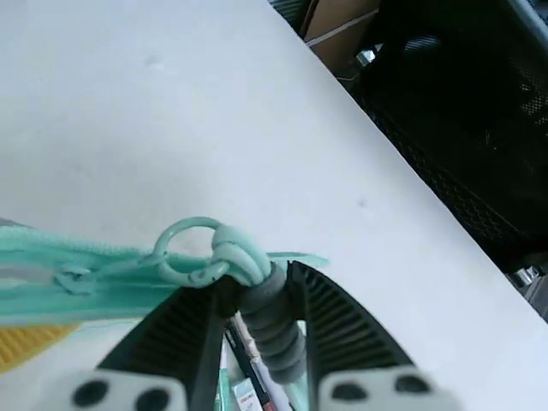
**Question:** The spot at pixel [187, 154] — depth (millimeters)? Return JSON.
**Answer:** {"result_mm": 383}

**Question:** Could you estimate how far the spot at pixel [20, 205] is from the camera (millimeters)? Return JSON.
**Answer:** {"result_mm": 307}

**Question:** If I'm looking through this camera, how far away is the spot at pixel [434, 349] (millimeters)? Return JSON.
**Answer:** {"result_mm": 403}

